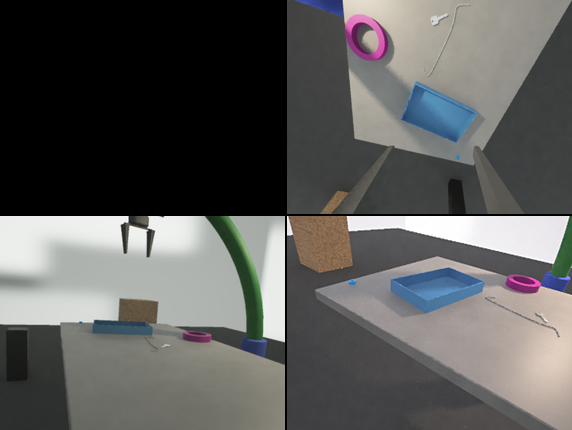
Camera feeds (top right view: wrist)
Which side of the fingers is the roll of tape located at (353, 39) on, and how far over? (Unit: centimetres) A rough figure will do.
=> 25 cm left
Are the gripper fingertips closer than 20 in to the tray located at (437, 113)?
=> yes
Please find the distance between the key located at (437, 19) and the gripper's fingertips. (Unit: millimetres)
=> roughly 358 mm
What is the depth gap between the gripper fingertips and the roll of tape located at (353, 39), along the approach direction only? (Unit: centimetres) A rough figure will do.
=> roughly 29 cm
